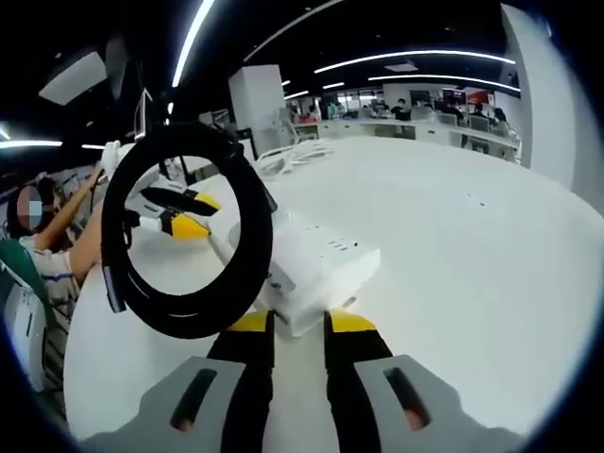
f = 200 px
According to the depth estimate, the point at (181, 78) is 3.01 m from the camera.
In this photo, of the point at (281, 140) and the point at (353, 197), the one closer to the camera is the point at (353, 197).
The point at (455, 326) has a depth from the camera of 0.09 m.
